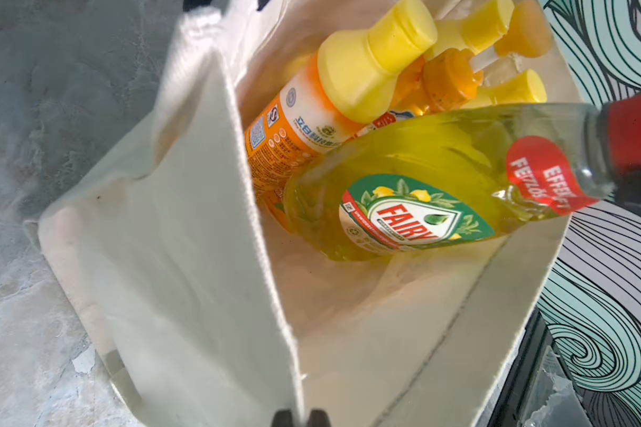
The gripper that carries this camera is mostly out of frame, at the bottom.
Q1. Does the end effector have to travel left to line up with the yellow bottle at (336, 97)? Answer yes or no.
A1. no

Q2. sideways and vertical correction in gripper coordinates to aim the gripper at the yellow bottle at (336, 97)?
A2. Move 1.0in right and 2.1in up.

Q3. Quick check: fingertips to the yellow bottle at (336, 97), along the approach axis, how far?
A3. Around 6.4in forward.

